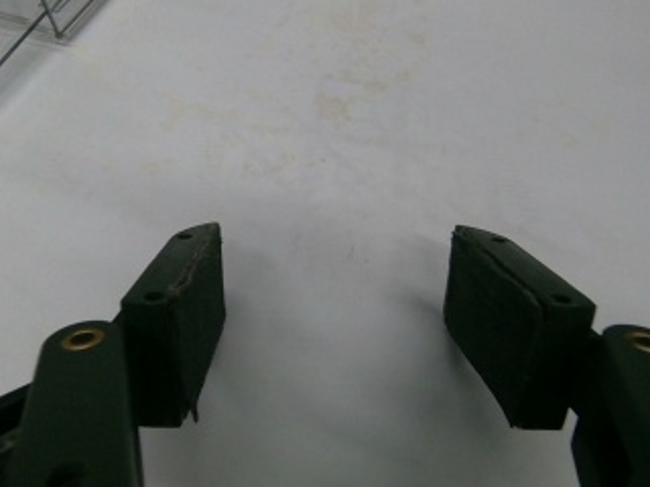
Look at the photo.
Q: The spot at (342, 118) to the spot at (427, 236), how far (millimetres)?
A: 53 mm
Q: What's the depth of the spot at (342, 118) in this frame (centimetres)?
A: 15.6 cm
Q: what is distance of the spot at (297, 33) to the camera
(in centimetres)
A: 17.6 cm
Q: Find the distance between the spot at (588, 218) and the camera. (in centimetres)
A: 14.7 cm
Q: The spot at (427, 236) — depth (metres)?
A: 0.137 m
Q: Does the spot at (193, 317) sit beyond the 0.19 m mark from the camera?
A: no
